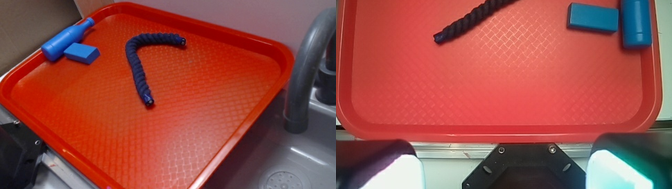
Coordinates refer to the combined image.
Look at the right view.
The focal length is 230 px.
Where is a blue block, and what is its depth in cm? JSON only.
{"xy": [591, 17], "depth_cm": 28.1}
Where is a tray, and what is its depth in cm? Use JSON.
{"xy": [492, 110], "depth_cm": 28.5}
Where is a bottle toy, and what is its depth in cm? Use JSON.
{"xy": [634, 14], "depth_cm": 26.8}
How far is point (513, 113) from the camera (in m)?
0.28
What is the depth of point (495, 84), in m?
0.29
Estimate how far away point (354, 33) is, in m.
0.30
